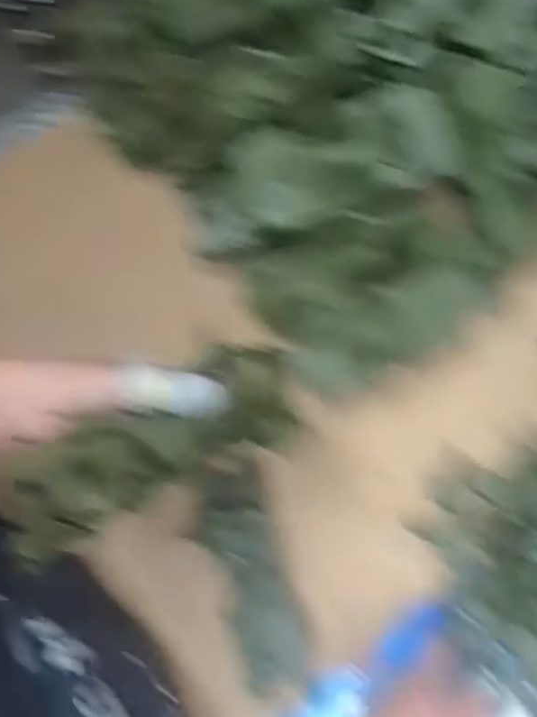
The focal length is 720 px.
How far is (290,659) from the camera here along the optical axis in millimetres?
517

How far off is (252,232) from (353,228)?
8.9 centimetres

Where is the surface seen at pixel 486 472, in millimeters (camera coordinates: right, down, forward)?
(174, 89, 559)

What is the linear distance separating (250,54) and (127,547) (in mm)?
401

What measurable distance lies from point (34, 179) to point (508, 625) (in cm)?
62.0

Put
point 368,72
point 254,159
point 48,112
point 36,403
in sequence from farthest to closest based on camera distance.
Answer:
point 48,112
point 368,72
point 254,159
point 36,403

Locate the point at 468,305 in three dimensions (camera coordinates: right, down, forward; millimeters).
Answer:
(172, -46, 600)

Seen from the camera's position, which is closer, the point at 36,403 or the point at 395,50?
the point at 36,403

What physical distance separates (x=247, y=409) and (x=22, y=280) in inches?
17.86

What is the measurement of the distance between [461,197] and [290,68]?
18.1cm

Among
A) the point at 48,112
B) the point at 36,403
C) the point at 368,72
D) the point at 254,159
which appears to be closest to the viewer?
the point at 36,403

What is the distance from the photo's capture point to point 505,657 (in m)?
0.503

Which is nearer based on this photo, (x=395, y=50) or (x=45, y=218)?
(x=395, y=50)

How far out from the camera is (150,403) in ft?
1.346

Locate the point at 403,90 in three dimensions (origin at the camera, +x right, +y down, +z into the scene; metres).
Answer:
(0.111, -0.220, 0.573)

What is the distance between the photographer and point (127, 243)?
0.780 metres

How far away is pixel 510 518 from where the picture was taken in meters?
0.541

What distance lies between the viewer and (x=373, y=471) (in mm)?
580

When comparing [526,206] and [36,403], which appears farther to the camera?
[526,206]

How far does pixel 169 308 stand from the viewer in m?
0.816

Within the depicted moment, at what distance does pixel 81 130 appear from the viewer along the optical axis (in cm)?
72.6

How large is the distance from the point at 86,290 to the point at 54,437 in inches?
16.32

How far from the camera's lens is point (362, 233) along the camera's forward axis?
1.941 feet
